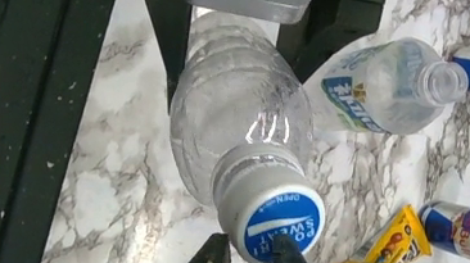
Q: To push the yellow candy packet at 398,244 away from the gripper, which side of it should your hand go on, right or left, as seen from the camera?
A: Left.
Q: If the robot turned its wrist camera as little as possible so that the yellow candy packet at 398,244 ended up dead centre, would it turn right or left?
A: Right.
Q: Viewed upside down, would the white bottle cap at 266,200 look lower in the photo than the yellow candy packet at 398,244?
A: Yes.
Q: After turning the picture upside down, would the white bottle cap at 266,200 end up nearer the top edge than the yellow candy packet at 398,244?
A: No.
Q: Would it be incorrect to say the white bottle cap at 266,200 sits farther from the lens than the yellow candy packet at 398,244?
A: Yes.
